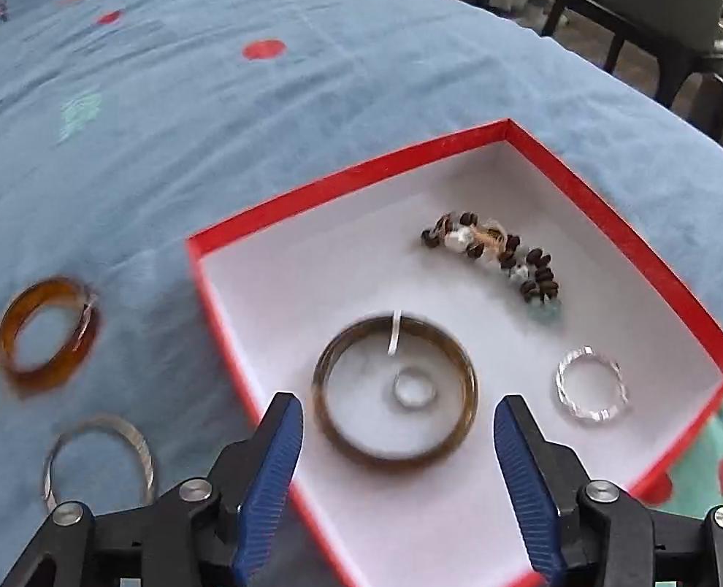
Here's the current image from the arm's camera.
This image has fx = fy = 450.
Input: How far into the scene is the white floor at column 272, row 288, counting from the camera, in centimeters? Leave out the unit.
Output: 23.4
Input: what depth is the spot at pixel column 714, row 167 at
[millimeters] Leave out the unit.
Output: 289
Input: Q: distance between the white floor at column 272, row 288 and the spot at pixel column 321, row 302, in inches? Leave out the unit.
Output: 1.1
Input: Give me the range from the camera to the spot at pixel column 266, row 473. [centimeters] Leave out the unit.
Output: 8.7
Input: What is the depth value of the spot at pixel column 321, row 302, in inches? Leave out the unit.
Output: 9.0
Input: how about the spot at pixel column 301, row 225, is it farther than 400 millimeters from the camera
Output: no
